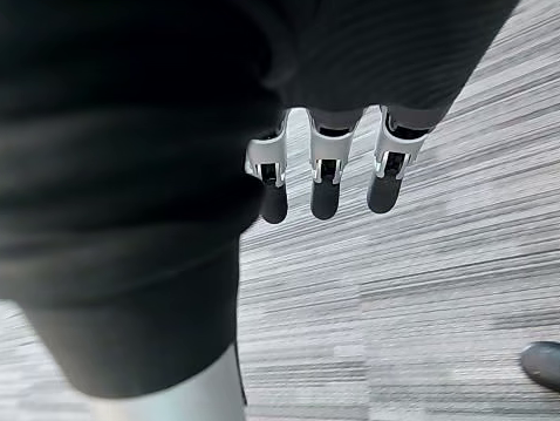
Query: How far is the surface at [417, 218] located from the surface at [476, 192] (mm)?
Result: approx. 105 mm
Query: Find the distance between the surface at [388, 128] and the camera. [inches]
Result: approx. 5.3 in
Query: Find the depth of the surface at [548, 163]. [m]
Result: approx. 0.547 m
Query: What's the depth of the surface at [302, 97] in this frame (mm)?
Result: approx. 81 mm
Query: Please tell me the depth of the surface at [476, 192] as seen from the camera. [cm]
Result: approx. 59.4 cm
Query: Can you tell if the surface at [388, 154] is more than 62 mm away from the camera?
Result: yes
